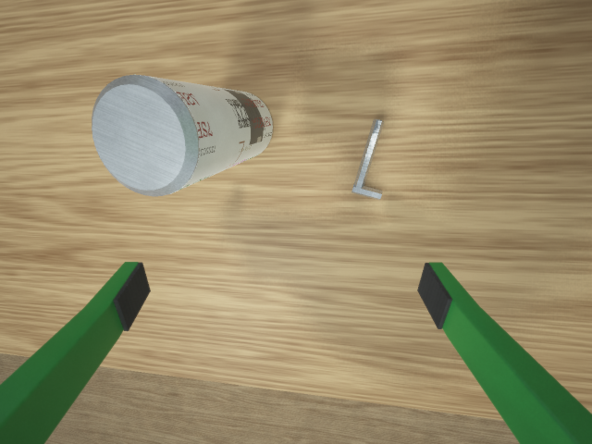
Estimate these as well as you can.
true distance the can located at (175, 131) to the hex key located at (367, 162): 0.156 metres
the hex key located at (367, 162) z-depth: 0.244 metres
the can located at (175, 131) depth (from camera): 0.131 metres
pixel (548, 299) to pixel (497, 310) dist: 0.040 metres
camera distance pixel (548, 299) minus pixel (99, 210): -0.057 metres
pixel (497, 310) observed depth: 0.272 metres
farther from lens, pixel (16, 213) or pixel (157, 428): pixel (157, 428)
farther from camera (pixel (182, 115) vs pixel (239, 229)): pixel (239, 229)
